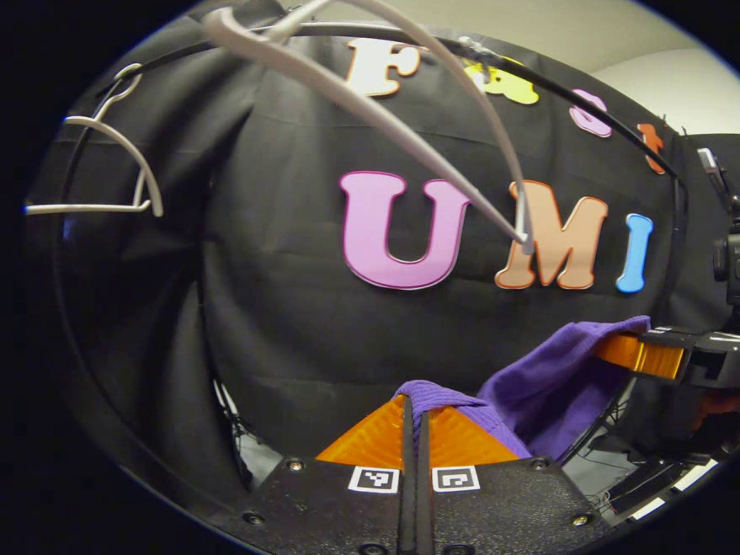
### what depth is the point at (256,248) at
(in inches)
Approximately 21.5 in.

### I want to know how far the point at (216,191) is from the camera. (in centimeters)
Approximately 50.1 cm.

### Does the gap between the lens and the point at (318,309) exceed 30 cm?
Yep.

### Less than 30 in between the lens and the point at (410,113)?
Yep.

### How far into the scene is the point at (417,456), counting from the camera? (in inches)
Approximately 3.1 in.

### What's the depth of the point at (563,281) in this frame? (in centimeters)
Approximately 54.8 cm.

